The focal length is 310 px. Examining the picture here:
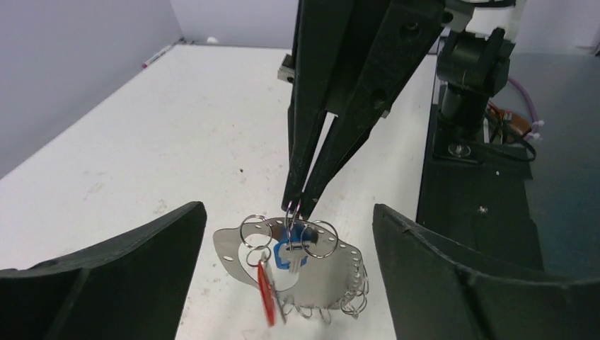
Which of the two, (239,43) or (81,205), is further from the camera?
(239,43)

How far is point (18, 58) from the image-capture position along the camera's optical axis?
0.570 m

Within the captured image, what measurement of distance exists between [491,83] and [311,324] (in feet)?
1.212

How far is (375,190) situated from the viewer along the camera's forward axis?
0.426m

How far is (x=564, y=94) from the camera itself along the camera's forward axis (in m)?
0.516

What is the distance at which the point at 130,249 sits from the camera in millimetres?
86

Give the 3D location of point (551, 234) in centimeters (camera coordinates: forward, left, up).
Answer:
(34.7, -29.1, -7.0)

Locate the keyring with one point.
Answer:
[311,279]

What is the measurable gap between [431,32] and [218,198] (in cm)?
38.1

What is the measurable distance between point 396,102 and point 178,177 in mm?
401

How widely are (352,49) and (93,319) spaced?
14.4 cm

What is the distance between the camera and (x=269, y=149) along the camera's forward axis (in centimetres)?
51.2

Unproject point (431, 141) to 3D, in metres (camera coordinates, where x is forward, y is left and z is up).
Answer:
(0.477, -0.208, 0.051)

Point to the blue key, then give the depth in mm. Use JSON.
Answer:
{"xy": [291, 252], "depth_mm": 188}

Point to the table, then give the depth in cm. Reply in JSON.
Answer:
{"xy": [177, 142], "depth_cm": 56.1}

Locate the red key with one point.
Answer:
(266, 293)

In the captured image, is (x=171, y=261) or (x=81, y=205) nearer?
(x=171, y=261)

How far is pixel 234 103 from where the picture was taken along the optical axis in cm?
62.5

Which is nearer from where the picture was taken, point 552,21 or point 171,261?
point 171,261

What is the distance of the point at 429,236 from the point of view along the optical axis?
0.100 m

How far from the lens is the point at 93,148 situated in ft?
1.904
